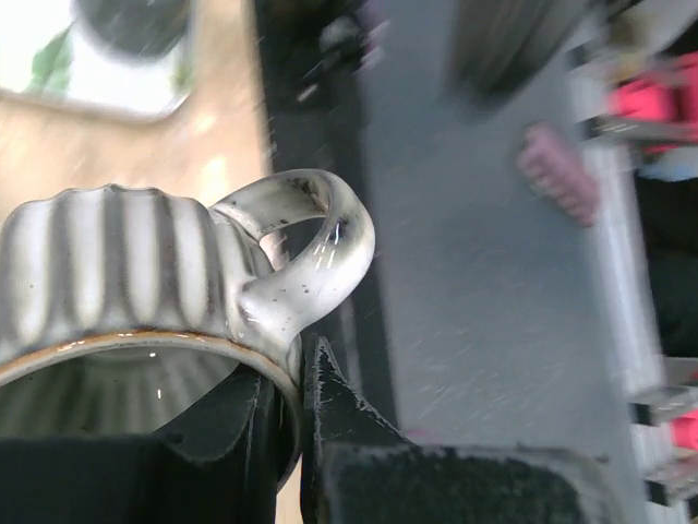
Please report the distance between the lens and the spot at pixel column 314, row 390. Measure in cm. 9.5 cm
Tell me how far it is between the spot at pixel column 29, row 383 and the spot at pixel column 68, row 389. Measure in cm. 1.3 cm
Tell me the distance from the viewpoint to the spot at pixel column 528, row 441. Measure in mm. 576 mm
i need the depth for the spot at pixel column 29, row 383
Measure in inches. 5.3 in
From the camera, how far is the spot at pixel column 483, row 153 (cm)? 60.4 cm
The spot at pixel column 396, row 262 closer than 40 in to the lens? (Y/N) Y
